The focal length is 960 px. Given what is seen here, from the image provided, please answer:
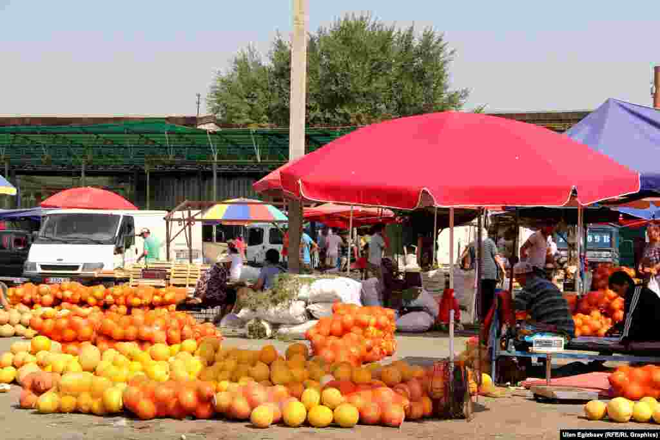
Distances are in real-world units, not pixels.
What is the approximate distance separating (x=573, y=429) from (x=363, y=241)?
29810 millimetres

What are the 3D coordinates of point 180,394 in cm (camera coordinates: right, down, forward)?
(-121, 141, 771)

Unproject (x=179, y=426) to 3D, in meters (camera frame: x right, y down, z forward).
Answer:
(-1.19, 1.63, 7.54)

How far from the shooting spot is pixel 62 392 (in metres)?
8.02

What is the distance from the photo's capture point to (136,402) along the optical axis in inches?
302

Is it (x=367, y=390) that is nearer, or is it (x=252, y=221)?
(x=367, y=390)

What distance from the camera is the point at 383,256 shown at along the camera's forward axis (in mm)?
20203

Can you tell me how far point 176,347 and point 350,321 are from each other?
2763 millimetres

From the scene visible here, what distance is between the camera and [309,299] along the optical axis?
14.0 meters

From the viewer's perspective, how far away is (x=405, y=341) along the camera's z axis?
1466 cm

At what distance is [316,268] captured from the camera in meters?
27.4

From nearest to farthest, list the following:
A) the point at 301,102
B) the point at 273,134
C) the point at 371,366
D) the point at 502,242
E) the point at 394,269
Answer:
the point at 371,366 < the point at 301,102 < the point at 394,269 < the point at 502,242 < the point at 273,134

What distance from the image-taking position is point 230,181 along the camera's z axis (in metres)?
46.2

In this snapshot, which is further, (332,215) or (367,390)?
(332,215)

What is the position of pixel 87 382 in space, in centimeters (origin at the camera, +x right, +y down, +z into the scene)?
(-204, 137, 805)

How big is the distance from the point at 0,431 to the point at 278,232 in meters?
25.6

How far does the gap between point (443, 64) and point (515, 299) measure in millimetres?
50780

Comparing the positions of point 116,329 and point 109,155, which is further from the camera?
point 109,155

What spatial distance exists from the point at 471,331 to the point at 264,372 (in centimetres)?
866

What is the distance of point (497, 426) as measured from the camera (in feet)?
25.5

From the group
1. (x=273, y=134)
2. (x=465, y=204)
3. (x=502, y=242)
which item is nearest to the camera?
(x=465, y=204)

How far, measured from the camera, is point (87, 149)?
4469 centimetres

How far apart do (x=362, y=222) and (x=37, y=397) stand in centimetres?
2265
